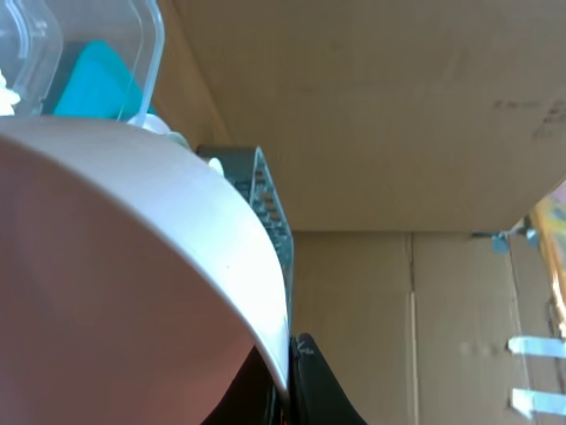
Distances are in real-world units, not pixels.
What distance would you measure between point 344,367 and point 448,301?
0.38 m

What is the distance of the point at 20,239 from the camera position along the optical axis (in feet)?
0.37

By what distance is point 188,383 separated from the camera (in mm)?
120

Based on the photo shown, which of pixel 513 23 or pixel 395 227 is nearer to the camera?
pixel 513 23

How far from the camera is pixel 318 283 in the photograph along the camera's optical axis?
1.24m

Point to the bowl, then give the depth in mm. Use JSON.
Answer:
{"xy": [86, 236], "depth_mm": 118}

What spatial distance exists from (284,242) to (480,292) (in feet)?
2.12

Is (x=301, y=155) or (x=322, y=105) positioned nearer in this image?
(x=322, y=105)

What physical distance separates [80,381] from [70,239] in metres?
0.05

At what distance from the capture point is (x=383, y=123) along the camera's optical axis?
754mm

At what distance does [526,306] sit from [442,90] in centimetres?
82.8

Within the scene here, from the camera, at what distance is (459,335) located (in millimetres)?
1133

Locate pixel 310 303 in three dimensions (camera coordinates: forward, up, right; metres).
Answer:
(1.219, -0.291, 0.089)

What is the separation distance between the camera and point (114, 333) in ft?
0.43

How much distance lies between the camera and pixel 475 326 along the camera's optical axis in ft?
3.73

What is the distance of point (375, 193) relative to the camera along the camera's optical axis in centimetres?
100.2

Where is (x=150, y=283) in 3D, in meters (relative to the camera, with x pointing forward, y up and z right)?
(0.124, -0.023, -0.043)

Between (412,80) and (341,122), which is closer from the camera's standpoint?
(412,80)
